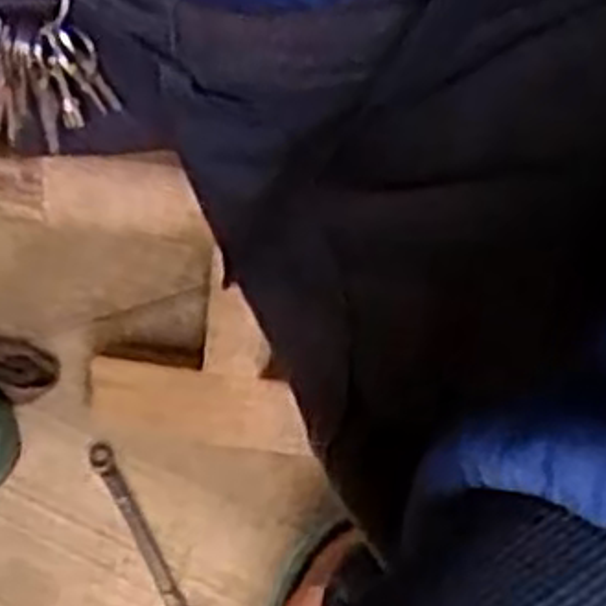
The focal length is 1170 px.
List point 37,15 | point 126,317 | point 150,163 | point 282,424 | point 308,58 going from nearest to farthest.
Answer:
point 308,58, point 37,15, point 150,163, point 282,424, point 126,317

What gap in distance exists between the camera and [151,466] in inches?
28.64

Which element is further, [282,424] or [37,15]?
[282,424]

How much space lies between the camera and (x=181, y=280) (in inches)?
31.31

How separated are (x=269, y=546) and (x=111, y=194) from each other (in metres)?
0.257

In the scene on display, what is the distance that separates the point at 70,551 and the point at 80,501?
3.1 cm

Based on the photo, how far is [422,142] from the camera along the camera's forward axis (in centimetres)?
40.0

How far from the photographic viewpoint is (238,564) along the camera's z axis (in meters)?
0.698

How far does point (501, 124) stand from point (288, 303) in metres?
0.108

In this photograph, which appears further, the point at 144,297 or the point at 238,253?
the point at 144,297

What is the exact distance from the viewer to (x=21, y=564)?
70.6cm

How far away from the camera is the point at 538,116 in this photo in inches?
14.22

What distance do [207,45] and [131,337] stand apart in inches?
14.29

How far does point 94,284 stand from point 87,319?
28 mm

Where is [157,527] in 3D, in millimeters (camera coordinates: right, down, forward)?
(-86, 133, 708)

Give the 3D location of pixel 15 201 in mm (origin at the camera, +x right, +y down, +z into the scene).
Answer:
(-137, -49, 562)

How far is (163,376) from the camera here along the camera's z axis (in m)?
0.717

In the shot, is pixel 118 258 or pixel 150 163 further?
pixel 118 258

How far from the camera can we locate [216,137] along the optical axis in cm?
47.2

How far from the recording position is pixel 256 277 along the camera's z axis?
0.451 meters

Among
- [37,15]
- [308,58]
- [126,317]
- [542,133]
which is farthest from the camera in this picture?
[126,317]

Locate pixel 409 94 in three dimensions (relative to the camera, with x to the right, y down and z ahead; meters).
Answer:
(0.038, -0.073, 0.411)

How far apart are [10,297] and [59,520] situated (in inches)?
6.27
